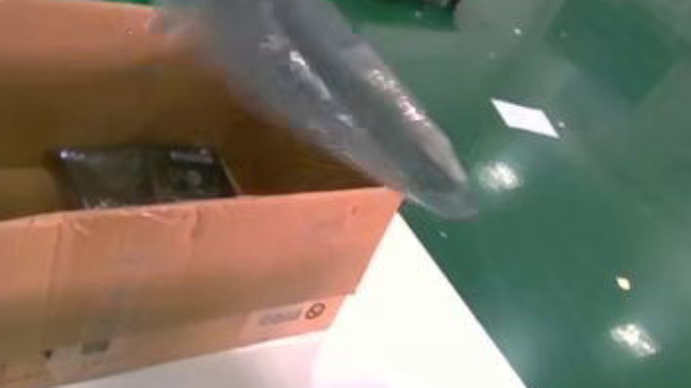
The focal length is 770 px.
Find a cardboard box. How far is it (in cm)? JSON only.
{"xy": [44, 294], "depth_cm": 46.6}
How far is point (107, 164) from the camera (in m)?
0.692
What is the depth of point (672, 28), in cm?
499.0
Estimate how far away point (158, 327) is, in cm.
55.3
